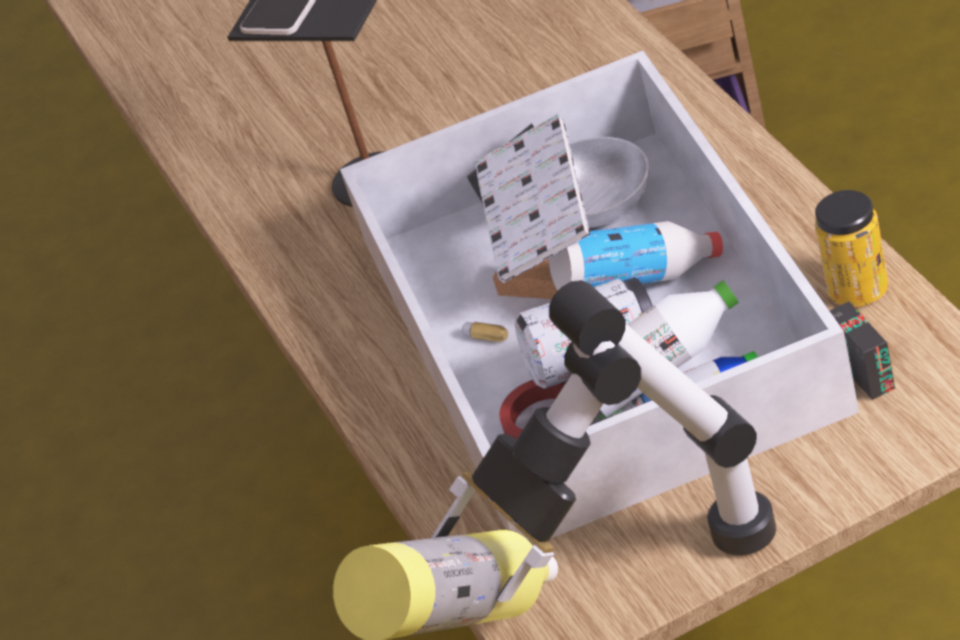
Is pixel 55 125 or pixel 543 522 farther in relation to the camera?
pixel 55 125

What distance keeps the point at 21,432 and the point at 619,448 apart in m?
1.674

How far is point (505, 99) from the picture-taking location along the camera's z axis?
3386 millimetres

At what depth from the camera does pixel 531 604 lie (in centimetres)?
258.2

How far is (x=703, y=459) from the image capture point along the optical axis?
2.776 m

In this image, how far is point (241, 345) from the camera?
4.186 metres

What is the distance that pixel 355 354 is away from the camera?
3075 mm

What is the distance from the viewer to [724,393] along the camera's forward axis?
2729mm

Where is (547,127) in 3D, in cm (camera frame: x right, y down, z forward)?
(7.9, -22.5, 303.1)

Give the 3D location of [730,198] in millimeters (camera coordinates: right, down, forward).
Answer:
(286, -139, 2966)

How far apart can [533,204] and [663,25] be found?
39.38 inches

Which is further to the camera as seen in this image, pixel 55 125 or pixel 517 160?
pixel 55 125

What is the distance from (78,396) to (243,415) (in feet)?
1.009

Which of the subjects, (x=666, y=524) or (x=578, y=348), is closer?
(x=578, y=348)

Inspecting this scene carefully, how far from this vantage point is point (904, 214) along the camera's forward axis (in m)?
4.045

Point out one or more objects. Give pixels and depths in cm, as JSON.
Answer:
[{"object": "book", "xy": [531, 198], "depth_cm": 299.6}, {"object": "box", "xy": [865, 351], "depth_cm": 277.0}]

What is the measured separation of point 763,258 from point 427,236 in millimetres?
480

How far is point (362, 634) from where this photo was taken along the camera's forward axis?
241.3 centimetres
